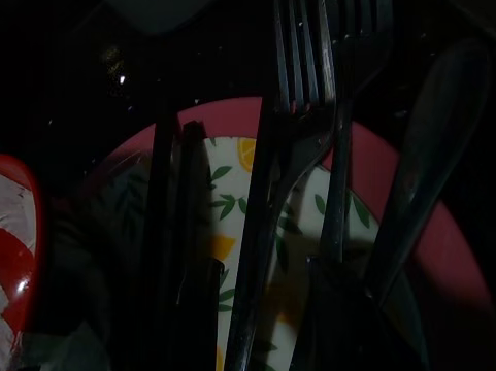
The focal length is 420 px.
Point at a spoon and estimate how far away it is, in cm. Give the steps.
Pixel: (429, 141)
Edges: (399, 160), (446, 181)
Apparent span = sqrt((446 - 399)**2 + (181 - 160)**2) = 51 px
Actual span ~ 1.3 cm
Depth = focal length * actual span / apparent span = 420 * 1.3 / 51 = 10.7 cm
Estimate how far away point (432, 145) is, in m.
0.11
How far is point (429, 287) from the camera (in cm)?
10.8
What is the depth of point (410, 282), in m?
0.11
